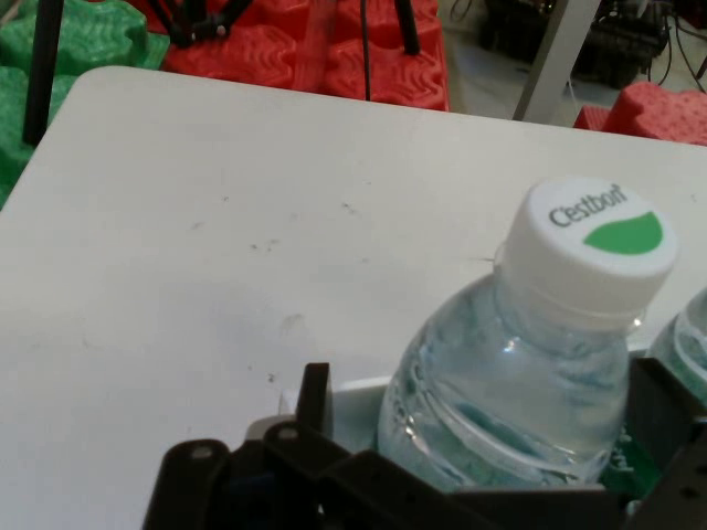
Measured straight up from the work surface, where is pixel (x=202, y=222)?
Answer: Approx. 0 inches
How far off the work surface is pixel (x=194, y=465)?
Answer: Approx. 6 inches
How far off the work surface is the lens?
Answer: Approx. 11 inches
